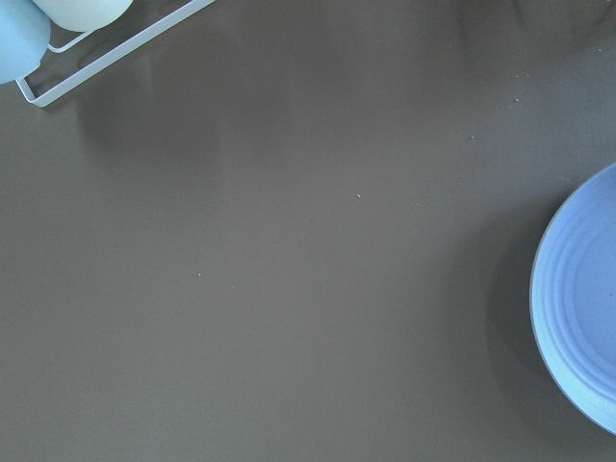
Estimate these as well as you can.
(1) Give me the depth of pixel column 498, row 381.
Solution: 363 millimetres
(2) Between pixel column 138, row 151 and pixel column 348, row 252, what's the distance?
Solution: 198 millimetres
(3) what is distance of pixel column 50, row 327 to the camera
Solution: 384 millimetres
